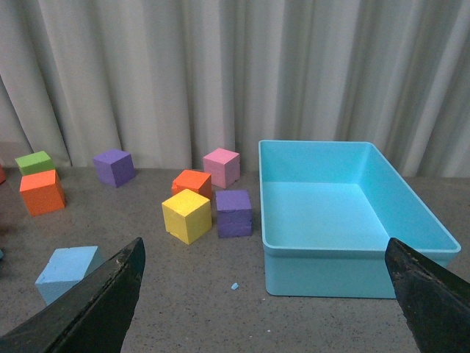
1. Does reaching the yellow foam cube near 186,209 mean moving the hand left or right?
Left.
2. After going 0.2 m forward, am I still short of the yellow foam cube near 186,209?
Yes.
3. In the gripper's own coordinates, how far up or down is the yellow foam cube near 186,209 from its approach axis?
Down by 0.210 m.
